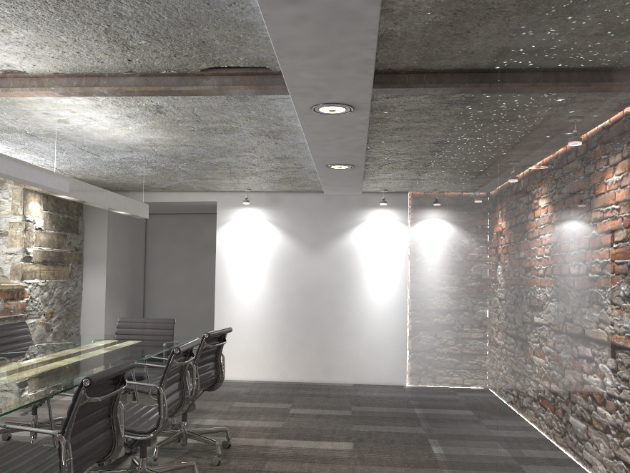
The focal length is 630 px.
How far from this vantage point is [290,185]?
22.1 feet

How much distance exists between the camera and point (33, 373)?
2989mm

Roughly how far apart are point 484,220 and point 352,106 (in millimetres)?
818

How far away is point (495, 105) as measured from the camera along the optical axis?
2781 millimetres

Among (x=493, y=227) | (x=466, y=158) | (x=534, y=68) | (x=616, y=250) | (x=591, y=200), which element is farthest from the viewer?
(x=466, y=158)

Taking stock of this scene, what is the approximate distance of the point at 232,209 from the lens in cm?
726

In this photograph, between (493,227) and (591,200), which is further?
(493,227)

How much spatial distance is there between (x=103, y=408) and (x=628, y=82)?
2166mm

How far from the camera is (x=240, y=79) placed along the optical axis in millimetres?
3001

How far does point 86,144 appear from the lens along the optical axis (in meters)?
4.69

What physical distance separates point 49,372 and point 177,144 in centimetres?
211

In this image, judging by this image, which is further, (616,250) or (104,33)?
(104,33)

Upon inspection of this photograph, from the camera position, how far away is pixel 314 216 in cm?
720

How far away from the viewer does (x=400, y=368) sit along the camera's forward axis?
7.04m

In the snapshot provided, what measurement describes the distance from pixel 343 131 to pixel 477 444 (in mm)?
1783

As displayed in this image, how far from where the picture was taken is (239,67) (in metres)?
3.02

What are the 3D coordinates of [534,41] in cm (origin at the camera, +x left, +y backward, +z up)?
(-74, -219, 66)

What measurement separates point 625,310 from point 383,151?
138 inches

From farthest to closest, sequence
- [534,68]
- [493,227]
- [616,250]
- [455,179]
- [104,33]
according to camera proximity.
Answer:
[455,179] > [493,227] > [104,33] > [534,68] > [616,250]

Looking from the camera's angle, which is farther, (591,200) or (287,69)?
(287,69)

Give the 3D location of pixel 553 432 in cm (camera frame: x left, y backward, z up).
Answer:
(-71, -190, -58)

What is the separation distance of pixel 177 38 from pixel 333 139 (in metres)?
1.40

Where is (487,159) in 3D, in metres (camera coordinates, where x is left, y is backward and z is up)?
(-0.79, -2.93, 0.35)
